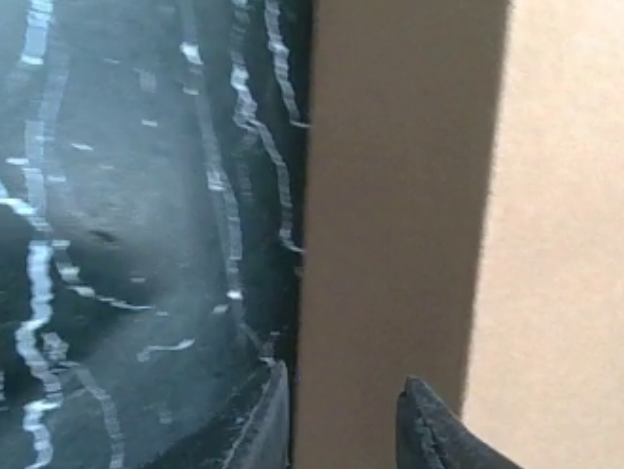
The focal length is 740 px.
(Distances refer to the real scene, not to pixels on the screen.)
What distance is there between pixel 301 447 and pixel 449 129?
10.2cm

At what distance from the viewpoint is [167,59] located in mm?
165

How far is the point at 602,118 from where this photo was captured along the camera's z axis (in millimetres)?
169

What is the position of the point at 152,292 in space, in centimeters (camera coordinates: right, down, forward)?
(-3.7, 1.4, 17.3)

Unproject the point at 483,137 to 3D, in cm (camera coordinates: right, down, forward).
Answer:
(3.4, -1.9, 14.8)

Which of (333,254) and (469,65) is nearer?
(469,65)

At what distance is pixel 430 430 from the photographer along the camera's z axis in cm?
10.8

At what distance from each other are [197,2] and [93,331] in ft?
0.248

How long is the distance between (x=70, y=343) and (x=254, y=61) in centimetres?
7.7

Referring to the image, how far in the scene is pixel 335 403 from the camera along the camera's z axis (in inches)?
7.57

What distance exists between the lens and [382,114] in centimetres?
16.9

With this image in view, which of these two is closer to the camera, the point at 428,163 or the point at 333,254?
the point at 428,163

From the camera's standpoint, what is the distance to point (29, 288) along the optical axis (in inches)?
6.08

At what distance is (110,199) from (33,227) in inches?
0.68

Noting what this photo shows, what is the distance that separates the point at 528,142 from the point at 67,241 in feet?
0.322

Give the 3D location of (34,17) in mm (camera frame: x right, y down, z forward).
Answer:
(-52, -41, 146)

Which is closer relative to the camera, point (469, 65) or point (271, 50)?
point (469, 65)

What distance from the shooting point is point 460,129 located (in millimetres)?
152

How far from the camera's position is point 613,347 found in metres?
0.198

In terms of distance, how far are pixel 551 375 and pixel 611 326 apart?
1.09 inches

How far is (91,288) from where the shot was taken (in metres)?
0.163
